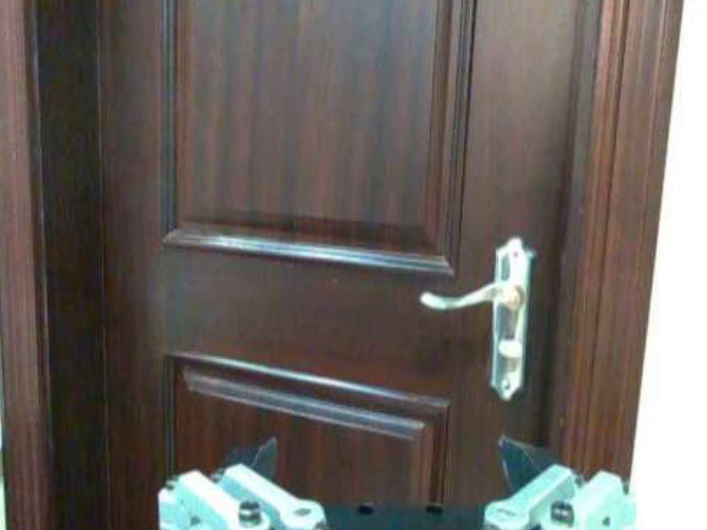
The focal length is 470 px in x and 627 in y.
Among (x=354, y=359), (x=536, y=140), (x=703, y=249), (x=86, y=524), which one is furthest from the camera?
(x=86, y=524)

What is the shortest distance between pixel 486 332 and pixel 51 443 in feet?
2.118

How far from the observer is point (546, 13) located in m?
0.546

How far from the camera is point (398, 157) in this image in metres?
0.614

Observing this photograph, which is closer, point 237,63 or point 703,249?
point 703,249

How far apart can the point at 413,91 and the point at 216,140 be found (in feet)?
0.958

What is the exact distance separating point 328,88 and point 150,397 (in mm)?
465

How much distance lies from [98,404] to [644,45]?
82.4 centimetres

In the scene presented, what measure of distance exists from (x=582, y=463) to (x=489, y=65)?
356mm

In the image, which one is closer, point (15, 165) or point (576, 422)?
point (576, 422)

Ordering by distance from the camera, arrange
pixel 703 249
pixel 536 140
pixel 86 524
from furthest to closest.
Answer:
1. pixel 86 524
2. pixel 536 140
3. pixel 703 249

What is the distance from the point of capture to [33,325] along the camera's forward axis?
0.673m

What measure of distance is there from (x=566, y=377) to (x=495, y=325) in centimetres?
12.0

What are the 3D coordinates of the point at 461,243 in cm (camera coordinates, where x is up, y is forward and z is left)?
(2.1, 59.4, -13.9)

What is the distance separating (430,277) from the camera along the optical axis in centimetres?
60.9

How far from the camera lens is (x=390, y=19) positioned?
1.997 ft

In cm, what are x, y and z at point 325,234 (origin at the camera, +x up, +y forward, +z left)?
(3.1, 65.2, 3.7)

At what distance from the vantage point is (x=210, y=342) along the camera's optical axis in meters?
0.719

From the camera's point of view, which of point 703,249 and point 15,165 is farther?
point 15,165

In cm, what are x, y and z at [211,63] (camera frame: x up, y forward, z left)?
(21.7, 69.1, 20.2)

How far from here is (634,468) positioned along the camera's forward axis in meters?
0.455

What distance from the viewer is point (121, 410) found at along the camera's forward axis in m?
0.777

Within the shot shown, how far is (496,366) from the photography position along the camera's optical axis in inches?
22.74
